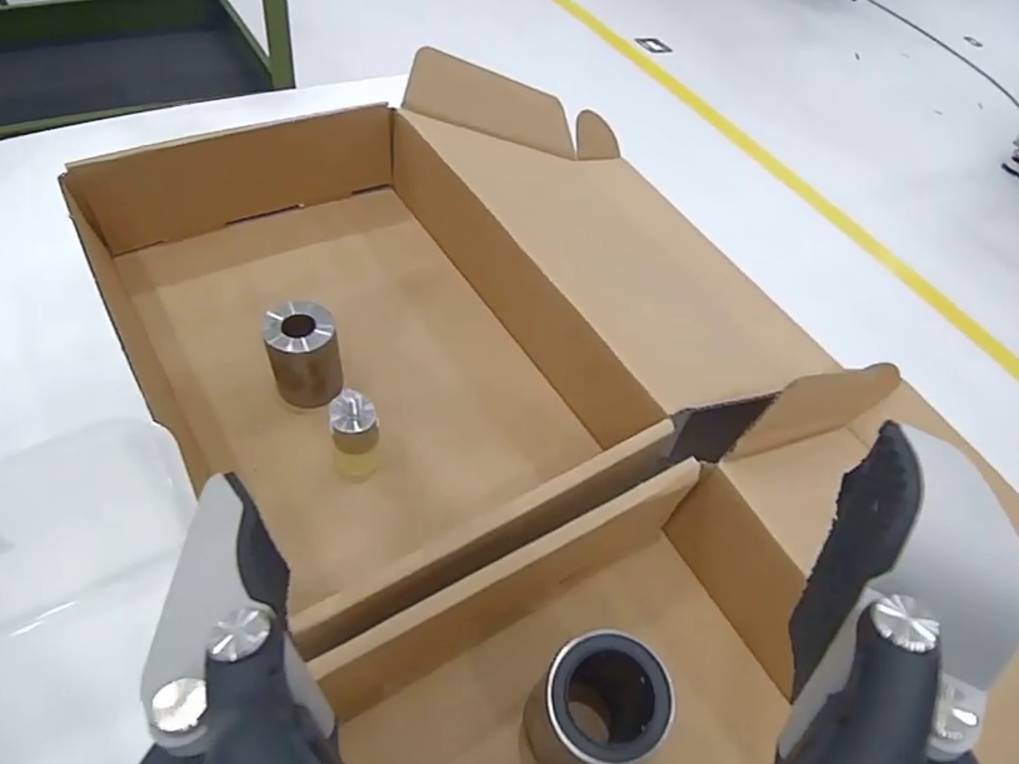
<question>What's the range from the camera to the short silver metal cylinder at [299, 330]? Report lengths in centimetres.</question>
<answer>33.4 cm</answer>
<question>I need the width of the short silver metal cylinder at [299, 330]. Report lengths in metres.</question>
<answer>0.037 m</answer>
